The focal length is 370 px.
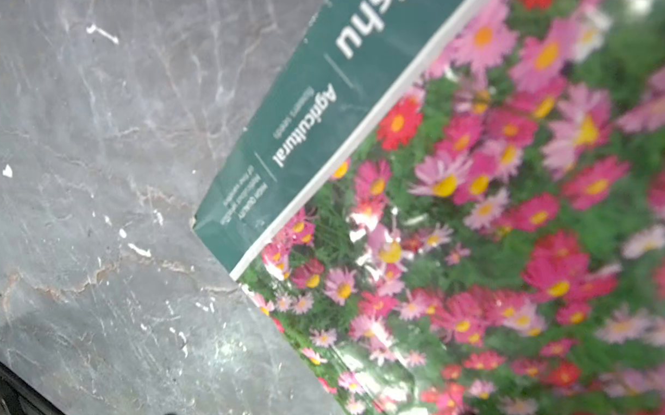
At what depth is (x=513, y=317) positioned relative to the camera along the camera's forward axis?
3.05 inches

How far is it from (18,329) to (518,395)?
322 mm

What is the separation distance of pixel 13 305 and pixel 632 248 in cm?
33.2

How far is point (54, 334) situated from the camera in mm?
222

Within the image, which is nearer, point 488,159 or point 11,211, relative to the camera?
point 488,159

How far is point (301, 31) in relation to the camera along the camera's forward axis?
0.276ft

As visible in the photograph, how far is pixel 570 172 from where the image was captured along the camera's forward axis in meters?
0.064

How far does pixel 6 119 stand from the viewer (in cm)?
16.3

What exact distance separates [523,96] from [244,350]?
0.117 meters

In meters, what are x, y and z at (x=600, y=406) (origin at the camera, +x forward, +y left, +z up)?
(0.075, -0.055, -0.038)

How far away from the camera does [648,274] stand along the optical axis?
0.210ft

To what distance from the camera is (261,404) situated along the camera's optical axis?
5.48 inches

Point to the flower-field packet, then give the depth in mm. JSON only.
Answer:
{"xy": [544, 210], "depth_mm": 68}

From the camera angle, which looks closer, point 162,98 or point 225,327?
point 162,98

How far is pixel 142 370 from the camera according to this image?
179 millimetres

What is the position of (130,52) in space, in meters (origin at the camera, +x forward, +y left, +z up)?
(0.112, 0.062, 0.044)

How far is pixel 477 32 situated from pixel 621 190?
3.4 cm

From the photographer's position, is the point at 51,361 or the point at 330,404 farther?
the point at 51,361
